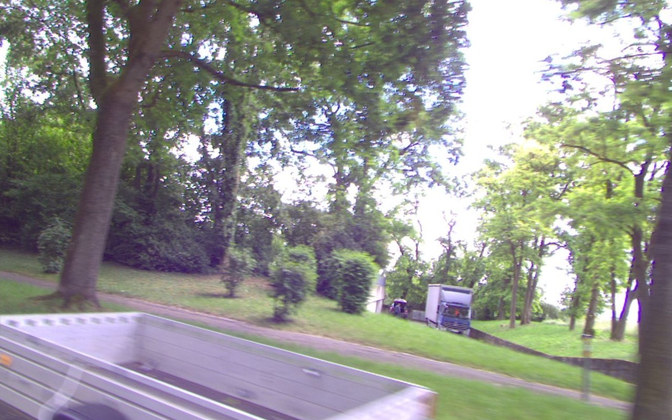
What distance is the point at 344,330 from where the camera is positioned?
39.8 ft

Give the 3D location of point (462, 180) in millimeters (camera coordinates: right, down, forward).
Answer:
(14079, -3097, 59233)

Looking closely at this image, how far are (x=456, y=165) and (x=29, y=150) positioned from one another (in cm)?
2239

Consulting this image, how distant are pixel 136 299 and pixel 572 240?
1354 inches

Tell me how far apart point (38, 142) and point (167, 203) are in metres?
7.01

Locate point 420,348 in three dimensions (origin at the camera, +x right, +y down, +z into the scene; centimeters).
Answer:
(178, 280, 1081)

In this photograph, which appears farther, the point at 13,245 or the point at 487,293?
the point at 487,293

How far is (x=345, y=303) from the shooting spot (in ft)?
55.6

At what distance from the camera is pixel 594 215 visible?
64.1 ft

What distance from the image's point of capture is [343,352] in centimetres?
937

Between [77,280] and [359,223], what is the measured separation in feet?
51.8

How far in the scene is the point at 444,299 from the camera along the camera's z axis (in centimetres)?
4056

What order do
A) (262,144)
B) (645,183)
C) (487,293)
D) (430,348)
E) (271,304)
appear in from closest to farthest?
1. (430,348)
2. (271,304)
3. (645,183)
4. (262,144)
5. (487,293)

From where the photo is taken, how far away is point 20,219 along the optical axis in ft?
68.7

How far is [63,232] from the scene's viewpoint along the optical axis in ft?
55.1

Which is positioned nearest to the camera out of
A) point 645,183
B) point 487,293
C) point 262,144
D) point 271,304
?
point 271,304

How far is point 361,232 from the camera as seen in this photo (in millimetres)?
22843

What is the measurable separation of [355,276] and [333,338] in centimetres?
548

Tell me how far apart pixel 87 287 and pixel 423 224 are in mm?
56141

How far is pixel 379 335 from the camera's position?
11.9m

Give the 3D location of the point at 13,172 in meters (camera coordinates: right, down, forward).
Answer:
(-14.18, -1.60, 22.52)

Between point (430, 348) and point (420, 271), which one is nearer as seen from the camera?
point (430, 348)

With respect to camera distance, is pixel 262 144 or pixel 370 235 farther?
pixel 262 144
